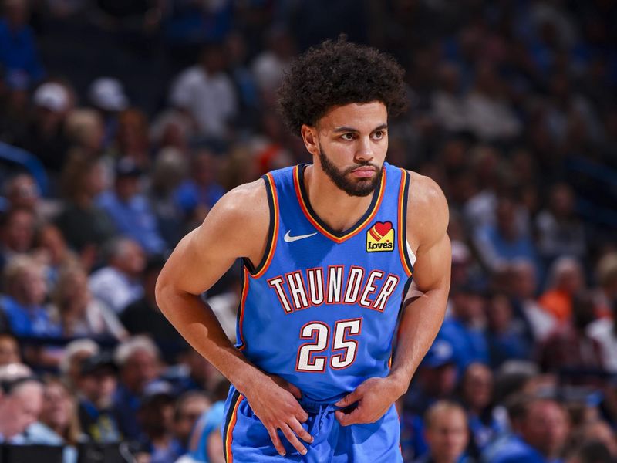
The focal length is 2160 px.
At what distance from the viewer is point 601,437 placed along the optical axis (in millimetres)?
13617

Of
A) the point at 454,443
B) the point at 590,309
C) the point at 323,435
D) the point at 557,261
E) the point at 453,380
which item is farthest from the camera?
the point at 557,261

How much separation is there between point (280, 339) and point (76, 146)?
12165 mm

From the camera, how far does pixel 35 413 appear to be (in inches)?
465

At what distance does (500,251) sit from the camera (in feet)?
74.0

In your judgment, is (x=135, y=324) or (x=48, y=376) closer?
(x=48, y=376)

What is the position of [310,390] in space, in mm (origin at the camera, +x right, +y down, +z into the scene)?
(7, 550, 7457)

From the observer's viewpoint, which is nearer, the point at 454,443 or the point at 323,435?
the point at 323,435

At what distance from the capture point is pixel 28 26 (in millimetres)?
22844

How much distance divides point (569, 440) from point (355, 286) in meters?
7.07

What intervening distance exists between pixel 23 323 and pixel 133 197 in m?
4.26

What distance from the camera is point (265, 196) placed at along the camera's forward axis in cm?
737

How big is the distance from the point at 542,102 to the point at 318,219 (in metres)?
19.9

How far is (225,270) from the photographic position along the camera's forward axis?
7461 millimetres

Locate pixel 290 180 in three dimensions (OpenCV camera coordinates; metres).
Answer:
(-0.06, -0.18, 7.56)

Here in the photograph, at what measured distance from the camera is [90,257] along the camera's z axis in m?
17.3

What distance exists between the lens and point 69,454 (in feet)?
34.8

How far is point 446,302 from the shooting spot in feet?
26.3

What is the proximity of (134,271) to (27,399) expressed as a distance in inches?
214

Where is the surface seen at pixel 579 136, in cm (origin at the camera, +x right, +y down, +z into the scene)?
(334, -116, 2656)

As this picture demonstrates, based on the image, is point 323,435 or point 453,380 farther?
point 453,380

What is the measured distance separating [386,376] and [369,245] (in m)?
0.46

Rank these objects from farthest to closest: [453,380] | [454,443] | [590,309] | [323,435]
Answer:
[590,309]
[453,380]
[454,443]
[323,435]
